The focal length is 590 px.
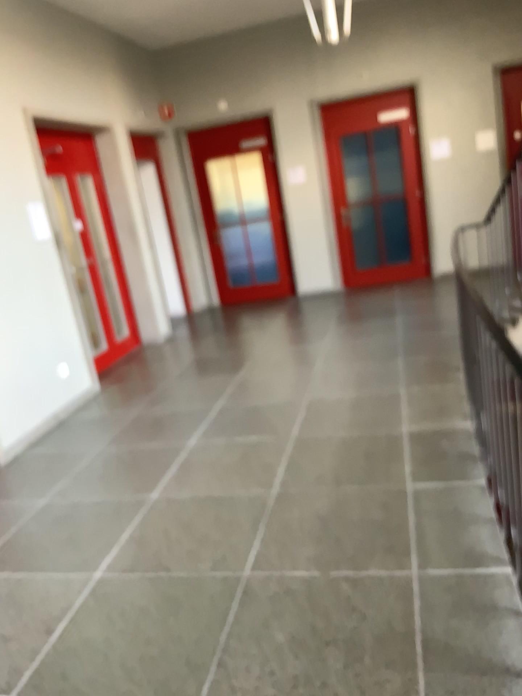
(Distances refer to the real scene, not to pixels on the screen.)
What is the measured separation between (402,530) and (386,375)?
2034 millimetres

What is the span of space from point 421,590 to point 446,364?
103 inches

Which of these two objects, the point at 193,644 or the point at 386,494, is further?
the point at 386,494

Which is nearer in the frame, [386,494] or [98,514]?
[386,494]

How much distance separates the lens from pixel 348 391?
14.1 feet

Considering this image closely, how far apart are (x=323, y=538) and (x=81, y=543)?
119cm

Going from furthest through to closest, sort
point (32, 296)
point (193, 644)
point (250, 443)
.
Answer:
point (32, 296) > point (250, 443) > point (193, 644)

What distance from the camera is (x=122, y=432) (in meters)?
4.28

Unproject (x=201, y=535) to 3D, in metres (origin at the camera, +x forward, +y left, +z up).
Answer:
(2.80, 0.29, -0.90)

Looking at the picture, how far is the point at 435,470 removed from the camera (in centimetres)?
303

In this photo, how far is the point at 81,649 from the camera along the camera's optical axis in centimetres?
219

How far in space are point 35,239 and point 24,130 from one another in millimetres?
869

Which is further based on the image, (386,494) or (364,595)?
(386,494)

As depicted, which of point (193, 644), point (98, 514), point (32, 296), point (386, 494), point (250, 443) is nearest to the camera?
point (193, 644)

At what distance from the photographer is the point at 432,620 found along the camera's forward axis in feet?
6.77

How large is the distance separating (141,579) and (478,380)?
1756 millimetres

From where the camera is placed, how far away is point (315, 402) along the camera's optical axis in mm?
4195

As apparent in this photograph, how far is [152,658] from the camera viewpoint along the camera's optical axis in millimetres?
2092

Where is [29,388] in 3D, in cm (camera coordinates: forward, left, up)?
(452, 178, -33)

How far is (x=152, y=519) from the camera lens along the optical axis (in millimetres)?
3012

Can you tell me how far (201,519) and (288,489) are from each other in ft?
1.58

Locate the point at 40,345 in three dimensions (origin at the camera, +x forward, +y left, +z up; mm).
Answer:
(4742, 1776, 5)

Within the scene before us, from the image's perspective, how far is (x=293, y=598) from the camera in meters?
2.28
